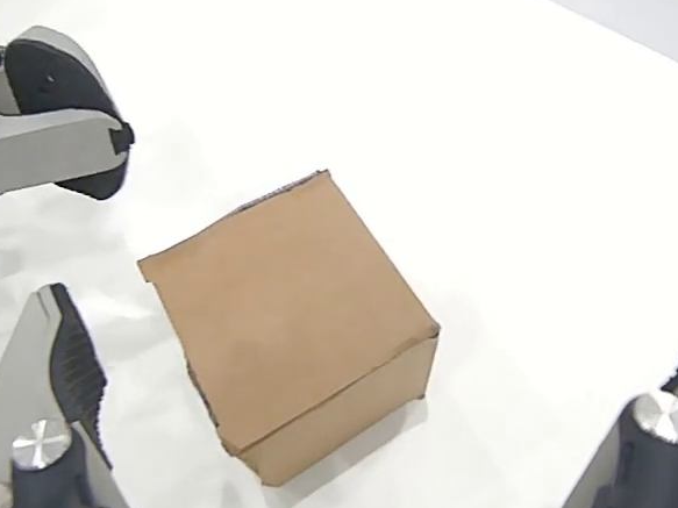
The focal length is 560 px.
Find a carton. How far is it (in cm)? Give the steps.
Location: (294, 322)
Edge pixels: (193, 382), (399, 272)
Size in pixels = √((399 - 193)² + (382 - 272)²) = 234 px
True size ≈ 7.9 cm
Distance = focal length · true size / size in pixels = 560 · 7.9 / 234 = 18.9 cm
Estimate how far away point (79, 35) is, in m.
0.397
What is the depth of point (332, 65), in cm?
37.1
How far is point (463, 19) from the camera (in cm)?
39.2
